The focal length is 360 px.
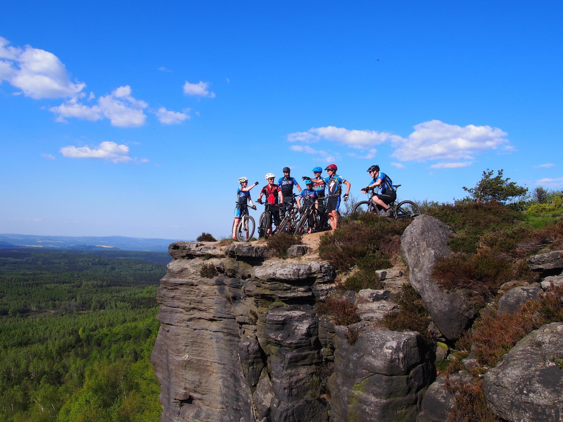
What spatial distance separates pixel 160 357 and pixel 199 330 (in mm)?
3807

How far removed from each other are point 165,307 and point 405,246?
1213cm

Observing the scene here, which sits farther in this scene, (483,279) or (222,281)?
(222,281)

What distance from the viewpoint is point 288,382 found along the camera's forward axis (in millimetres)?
11523

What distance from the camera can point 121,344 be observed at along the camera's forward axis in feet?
210

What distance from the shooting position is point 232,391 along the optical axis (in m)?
15.6

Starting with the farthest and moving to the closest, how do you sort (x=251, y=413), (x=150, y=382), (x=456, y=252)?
(x=150, y=382) > (x=251, y=413) > (x=456, y=252)

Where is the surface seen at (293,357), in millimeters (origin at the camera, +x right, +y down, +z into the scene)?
(387, 4772, 11586)

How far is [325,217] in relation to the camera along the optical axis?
54.7ft

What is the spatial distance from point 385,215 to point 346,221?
5.48 feet

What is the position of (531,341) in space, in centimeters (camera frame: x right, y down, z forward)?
(479, 250, 682)

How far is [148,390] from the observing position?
34344 mm

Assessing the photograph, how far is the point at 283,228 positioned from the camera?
16266 millimetres

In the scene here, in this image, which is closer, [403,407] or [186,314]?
[403,407]

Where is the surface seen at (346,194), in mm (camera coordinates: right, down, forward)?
(2763, -692, 15125)

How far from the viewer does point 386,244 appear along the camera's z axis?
41.9 ft

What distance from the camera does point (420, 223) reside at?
11305 mm

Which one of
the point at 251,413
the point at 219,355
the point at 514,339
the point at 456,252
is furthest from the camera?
the point at 219,355

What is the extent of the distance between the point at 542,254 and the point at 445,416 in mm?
4493

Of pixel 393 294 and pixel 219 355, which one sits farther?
pixel 219 355

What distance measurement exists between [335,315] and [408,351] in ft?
8.56

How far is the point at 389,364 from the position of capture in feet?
29.3

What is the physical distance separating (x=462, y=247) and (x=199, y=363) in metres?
12.5
